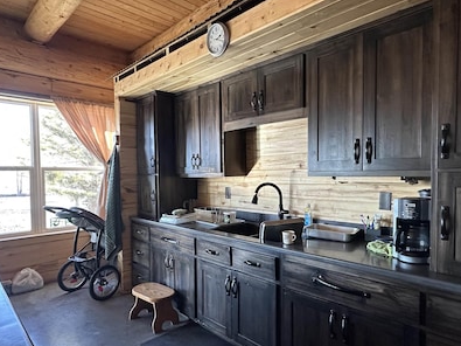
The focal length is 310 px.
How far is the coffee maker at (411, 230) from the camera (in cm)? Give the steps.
Edges: (412, 197), (410, 264)
Actual size ≈ 38.3 cm
Apparent size = √((412 - 410)² + (264 - 197)²) = 67 px
Depth = focal length · actual size / apparent size = 310 · 38.3 / 67 = 177.2 cm
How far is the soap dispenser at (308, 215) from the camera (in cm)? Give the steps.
Edges: (307, 203), (308, 226)
Actual size ≈ 20.2 cm
Apparent size = √((308 - 307)² + (226 - 203)²) = 23 px
Depth = focal length · actual size / apparent size = 310 · 20.2 / 23 = 272.3 cm
